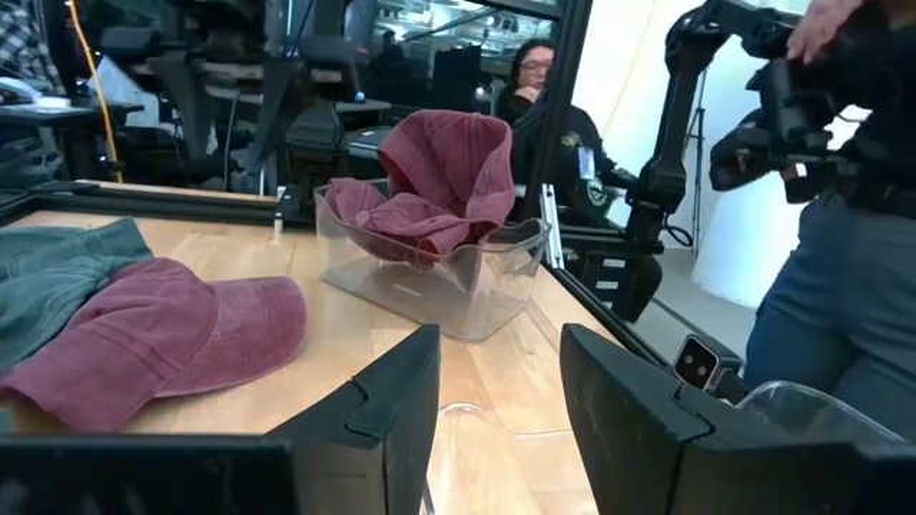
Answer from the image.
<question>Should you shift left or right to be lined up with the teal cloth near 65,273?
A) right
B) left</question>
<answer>B) left</answer>
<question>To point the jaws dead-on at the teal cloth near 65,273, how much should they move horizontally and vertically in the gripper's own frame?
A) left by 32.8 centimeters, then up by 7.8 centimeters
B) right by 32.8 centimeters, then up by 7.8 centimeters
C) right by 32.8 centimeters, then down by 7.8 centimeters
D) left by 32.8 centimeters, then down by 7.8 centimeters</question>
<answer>D) left by 32.8 centimeters, then down by 7.8 centimeters</answer>
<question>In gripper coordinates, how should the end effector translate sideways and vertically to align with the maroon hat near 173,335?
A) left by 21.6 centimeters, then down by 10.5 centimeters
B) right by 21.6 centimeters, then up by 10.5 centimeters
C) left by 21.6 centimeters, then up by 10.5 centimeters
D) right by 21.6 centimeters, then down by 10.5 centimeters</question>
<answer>A) left by 21.6 centimeters, then down by 10.5 centimeters</answer>
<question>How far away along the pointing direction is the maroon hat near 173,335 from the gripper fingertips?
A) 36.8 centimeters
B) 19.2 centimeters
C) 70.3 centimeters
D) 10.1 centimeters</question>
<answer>B) 19.2 centimeters</answer>
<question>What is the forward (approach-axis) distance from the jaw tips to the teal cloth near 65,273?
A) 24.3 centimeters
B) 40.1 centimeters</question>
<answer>A) 24.3 centimeters</answer>
